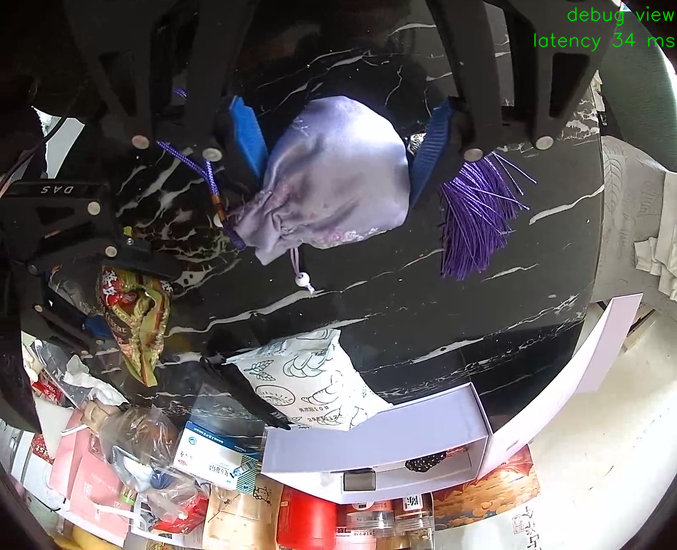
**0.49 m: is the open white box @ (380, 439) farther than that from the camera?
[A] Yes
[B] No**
B

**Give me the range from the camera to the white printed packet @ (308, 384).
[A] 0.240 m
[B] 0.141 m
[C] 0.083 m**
B

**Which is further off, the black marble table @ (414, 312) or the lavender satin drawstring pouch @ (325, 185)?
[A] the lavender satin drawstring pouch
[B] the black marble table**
B

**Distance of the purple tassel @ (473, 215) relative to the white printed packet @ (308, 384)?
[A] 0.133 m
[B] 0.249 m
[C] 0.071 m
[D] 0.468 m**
A

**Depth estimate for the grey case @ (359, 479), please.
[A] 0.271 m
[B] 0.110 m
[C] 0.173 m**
A

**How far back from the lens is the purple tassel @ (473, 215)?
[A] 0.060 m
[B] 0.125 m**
B

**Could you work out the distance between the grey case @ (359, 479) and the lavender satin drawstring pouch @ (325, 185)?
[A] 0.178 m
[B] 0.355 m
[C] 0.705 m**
B

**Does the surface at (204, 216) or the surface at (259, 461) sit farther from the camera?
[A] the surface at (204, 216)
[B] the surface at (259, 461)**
B

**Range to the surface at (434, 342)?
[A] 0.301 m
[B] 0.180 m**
B

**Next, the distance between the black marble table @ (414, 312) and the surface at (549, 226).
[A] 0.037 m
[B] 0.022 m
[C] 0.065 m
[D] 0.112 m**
D

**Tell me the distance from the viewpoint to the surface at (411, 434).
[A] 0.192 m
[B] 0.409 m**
A

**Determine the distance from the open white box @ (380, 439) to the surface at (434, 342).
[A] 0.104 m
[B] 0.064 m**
A

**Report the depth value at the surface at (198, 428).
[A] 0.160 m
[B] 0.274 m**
B

